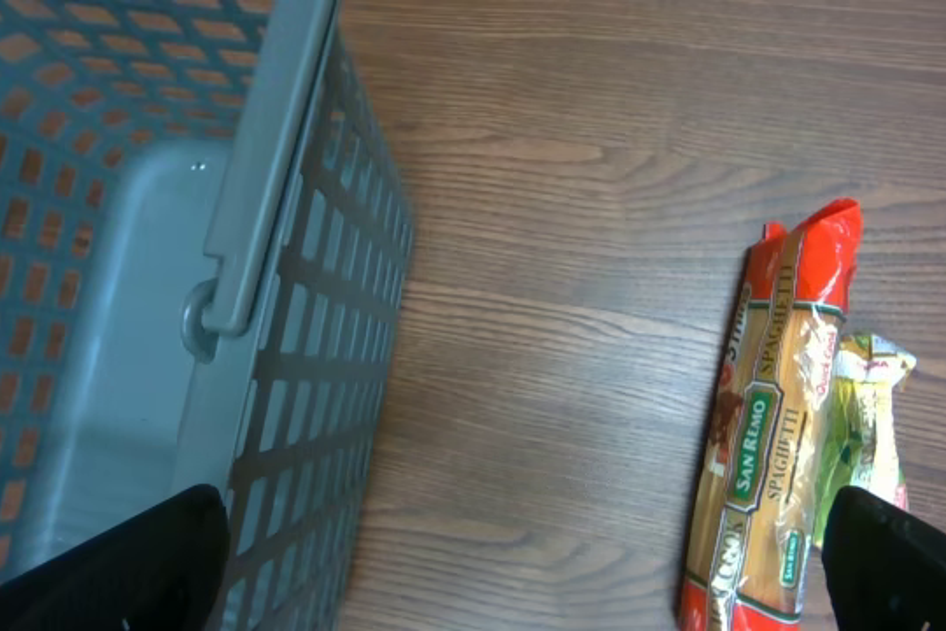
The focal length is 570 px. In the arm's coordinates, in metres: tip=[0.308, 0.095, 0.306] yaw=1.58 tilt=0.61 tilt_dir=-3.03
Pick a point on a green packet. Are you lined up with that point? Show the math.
Green packet: at (873, 367)
Going straight down, the gripper lands at: (547, 431)
Gap right in the picture ~ 0.199 m
Gap up in the picture ~ 0.042 m
Picture right, in the arm's axes = (cos(yaw), sin(yaw)) = (cos(1.58), sin(1.58)) = (-0.009, 1.000)
Picture up, in the arm's axes = (-sin(yaw), cos(yaw)) = (-1.000, -0.009)
Move = gap right * picture right + gap up * picture up = 0.199 * (-0.009, 1.000) + 0.042 * (-1.000, -0.009) = (-0.044, 0.199) m
Goal = tip + move = (0.308, 0.095) + (-0.044, 0.199) = (0.264, 0.294) m
Distance to move = sqrt((-0.044)**2 + 0.199**2) = 0.204 m
Lined up (within 0.02 m)? 0.204 >= 0.02, so no
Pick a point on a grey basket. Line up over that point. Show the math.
Grey basket: at (184, 230)
Going straight down, the gripper lands at: (547, 431)
Gap right in the picture ~ -0.284 m
Gap up in the picture ~ 0.152 m
Picture right, in the arm's axes = (cos(yaw), sin(yaw)) = (cos(1.58), sin(1.58)) = (-0.009, 1.000)
Picture up, in the arm's axes = (-sin(yaw), cos(yaw)) = (-1.000, -0.009)
Move = gap right * picture right + gap up * picture up = -0.284 * (-0.009, 1.000) + 0.152 * (-1.000, -0.009) = (-0.149, -0.285) m
Goal = tip + move = (0.308, 0.095) + (-0.149, -0.285) = (0.159, -0.190) m
Distance to move = sqrt((-0.149)**2 + (-0.285)**2) = 0.322 m
Lined up before moving (within 0.02 m)? 0.322 >= 0.02, so no
